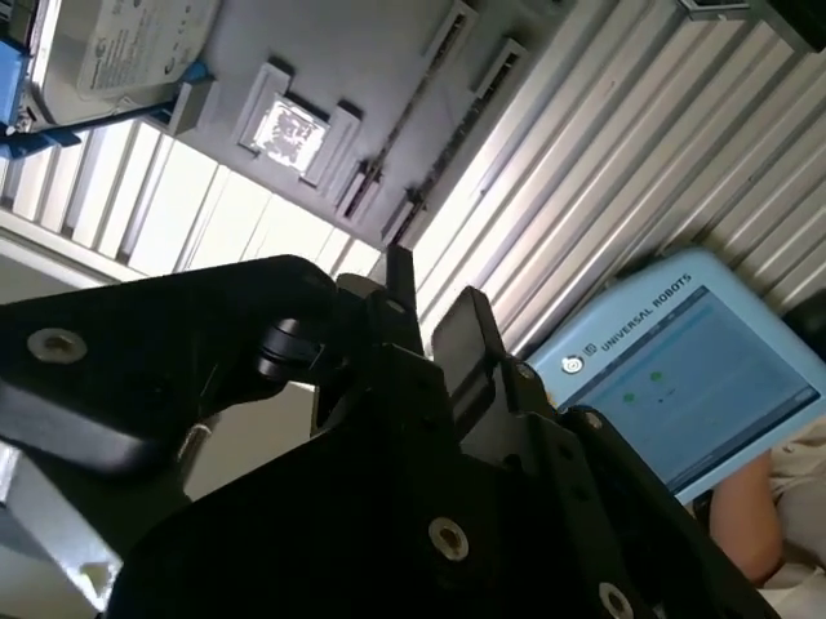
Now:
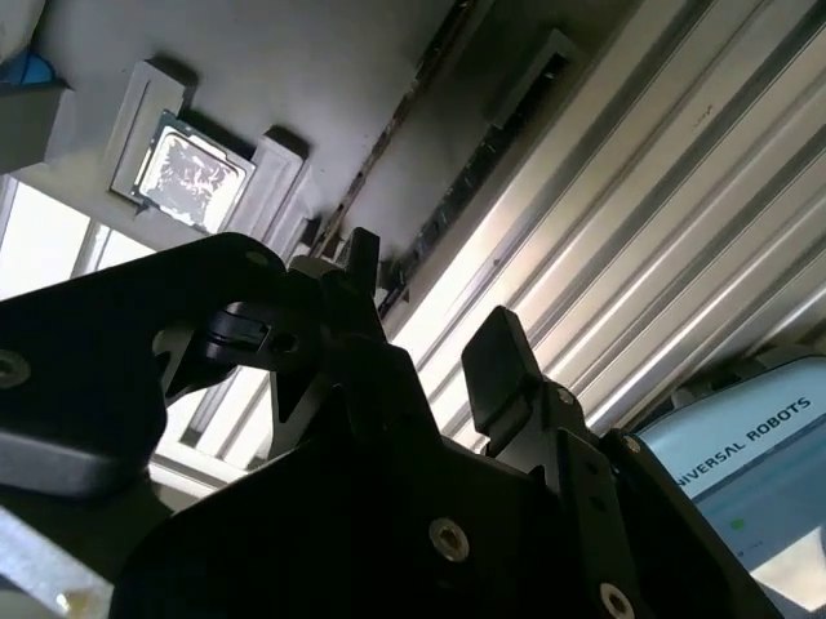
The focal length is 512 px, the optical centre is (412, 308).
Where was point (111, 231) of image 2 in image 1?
[231, 172]
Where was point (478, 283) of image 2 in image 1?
[470, 205]
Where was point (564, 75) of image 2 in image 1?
[517, 64]
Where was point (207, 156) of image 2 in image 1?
[301, 120]
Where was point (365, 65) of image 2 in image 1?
[398, 61]
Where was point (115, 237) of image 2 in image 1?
[233, 177]
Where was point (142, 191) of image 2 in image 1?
[259, 143]
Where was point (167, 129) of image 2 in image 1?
[277, 103]
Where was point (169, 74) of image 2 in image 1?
[280, 68]
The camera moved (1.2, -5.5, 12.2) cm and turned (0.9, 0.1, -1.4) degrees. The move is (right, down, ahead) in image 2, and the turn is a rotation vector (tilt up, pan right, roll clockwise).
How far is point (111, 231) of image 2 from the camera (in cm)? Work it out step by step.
Match in image 1: (231, 172)
Lens distortion: small
Corrected for the turn = (231, 172) rotated by (-0.9, -0.1, 1.4) degrees = (234, 176)
Parallax in x = 234 - 111 = 123 px
Pixels from centre = 234 - 412 = -178 px
Depth = (focal length · move right - pixels from centre · move ahead) / parallax = (512 · 1.2 - (-178) · 12.2) / 123 = (614.4 - (-2171.6)) / 123 = 2786 / 123 = 22.7 cm
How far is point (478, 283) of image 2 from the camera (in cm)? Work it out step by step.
Match in image 1: (470, 205)
Lens distortion: small
Corrected for the turn = (470, 205) rotated by (-0.9, -0.1, 1.4) degrees = (471, 215)
Parallax in y = 215 - 283 = -68 px
Pixels from centre = 215 - 308 = -93 px
Depth = (focal length · move down - pixels from centre · move ahead) / parallax = (512 · (-5.5) - (-93) · 12.2) / (-68) = (-2816 - (-1134.6)) / (-68) = -1681.4 / (-68) = 24.7 cm
